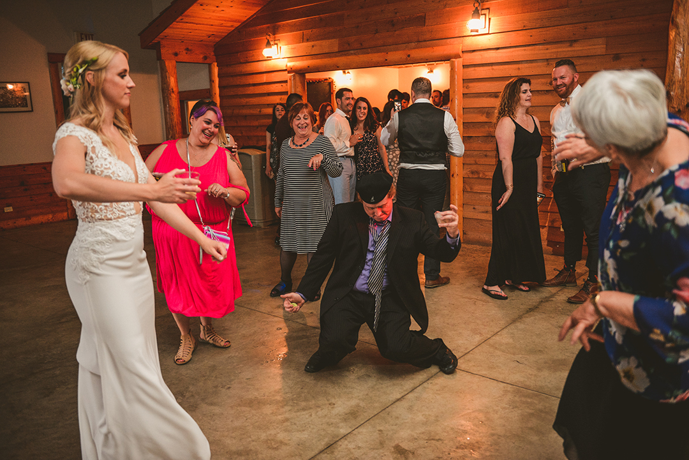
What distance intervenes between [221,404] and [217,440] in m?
0.35

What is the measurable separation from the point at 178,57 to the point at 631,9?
6.50 metres

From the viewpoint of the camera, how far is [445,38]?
606cm

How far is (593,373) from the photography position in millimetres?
1451

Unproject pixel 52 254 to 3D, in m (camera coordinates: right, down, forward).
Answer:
(-3.65, 0.31, 6.40)

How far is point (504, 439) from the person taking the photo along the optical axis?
2365mm

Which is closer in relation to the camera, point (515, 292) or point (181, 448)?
point (181, 448)

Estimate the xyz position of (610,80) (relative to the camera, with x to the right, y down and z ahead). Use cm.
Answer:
(61, -34, 118)

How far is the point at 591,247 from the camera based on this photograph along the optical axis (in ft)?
13.5

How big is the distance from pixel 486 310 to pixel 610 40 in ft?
9.79

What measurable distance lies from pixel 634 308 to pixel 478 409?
161 centimetres

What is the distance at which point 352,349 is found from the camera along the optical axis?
9.98ft

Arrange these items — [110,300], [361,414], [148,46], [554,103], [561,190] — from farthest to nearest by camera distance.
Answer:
[148,46]
[554,103]
[561,190]
[361,414]
[110,300]

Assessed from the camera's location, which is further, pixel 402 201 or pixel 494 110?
pixel 494 110

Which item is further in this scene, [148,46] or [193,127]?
[148,46]

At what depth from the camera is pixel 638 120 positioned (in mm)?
1138

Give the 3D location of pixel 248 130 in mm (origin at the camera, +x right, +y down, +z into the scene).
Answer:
(-1648, -1708, 8781)

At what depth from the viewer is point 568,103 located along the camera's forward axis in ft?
13.6

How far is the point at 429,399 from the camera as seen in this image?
2.74m

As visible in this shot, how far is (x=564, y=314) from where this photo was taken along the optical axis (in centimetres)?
389

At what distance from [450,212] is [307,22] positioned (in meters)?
5.87

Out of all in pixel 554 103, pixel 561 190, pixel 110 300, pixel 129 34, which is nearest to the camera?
pixel 110 300

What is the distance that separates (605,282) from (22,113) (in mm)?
9254
